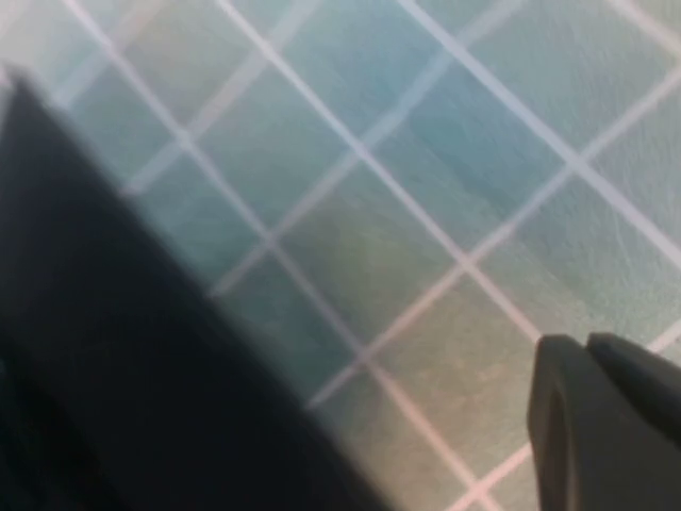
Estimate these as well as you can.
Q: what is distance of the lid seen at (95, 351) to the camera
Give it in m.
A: It's about 0.224 m away.
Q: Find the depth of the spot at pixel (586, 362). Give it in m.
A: Somewhere near 0.102 m.
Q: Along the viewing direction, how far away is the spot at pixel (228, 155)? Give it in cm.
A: About 21.9 cm.
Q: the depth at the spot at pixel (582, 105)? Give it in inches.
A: 7.2 in from the camera.
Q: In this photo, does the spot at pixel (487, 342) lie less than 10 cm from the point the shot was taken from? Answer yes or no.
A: no
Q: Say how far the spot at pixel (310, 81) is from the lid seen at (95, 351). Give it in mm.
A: approx 119 mm
